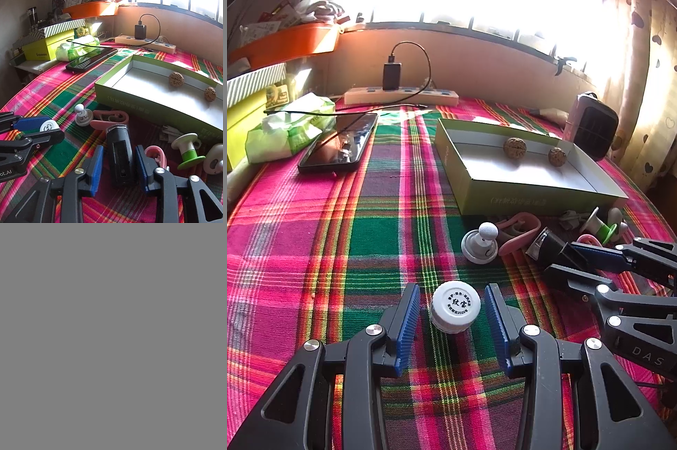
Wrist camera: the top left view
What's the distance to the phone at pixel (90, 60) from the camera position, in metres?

0.296 m

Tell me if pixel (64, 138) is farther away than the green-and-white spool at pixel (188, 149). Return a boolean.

true

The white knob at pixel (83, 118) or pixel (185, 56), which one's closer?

the white knob at pixel (83, 118)

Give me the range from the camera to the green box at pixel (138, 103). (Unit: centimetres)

14.1 cm

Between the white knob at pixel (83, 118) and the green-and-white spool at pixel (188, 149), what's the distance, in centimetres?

12.9 cm

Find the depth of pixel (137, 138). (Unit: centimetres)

13.9 cm

